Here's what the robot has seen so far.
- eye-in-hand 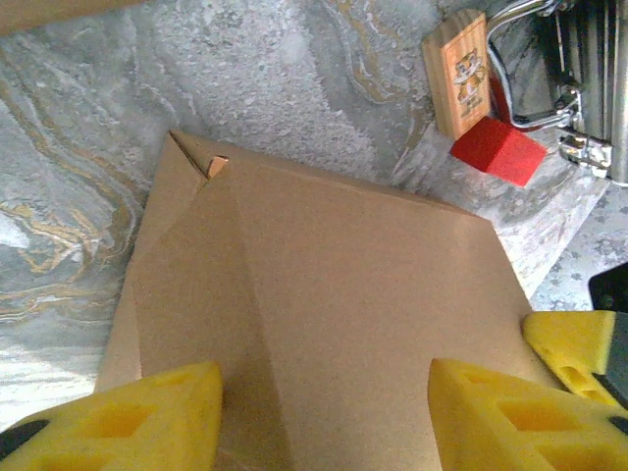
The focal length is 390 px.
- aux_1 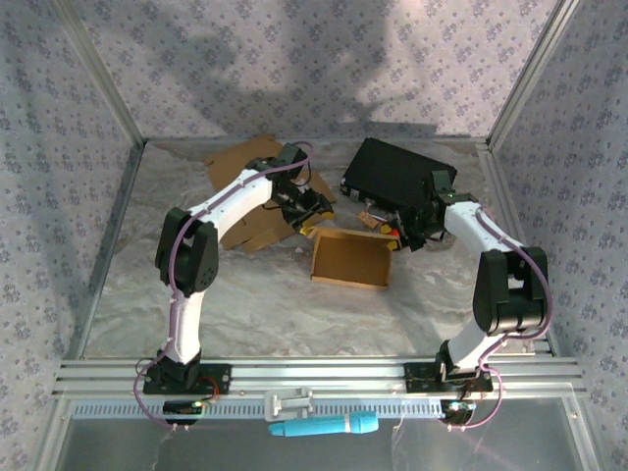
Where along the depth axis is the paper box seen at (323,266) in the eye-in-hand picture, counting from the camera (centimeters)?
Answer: around 12.0 cm
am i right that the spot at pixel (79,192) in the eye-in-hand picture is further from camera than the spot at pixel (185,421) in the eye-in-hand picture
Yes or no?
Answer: yes
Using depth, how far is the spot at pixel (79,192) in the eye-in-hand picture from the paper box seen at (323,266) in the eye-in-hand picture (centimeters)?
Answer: around 9.3 cm
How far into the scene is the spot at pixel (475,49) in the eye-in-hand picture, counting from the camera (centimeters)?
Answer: around 18.8 cm
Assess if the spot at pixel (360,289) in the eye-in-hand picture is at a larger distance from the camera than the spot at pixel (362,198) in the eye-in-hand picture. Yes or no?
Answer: no
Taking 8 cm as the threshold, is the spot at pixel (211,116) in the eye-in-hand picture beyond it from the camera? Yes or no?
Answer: yes
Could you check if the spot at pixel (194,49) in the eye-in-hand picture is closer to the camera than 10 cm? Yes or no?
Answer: no
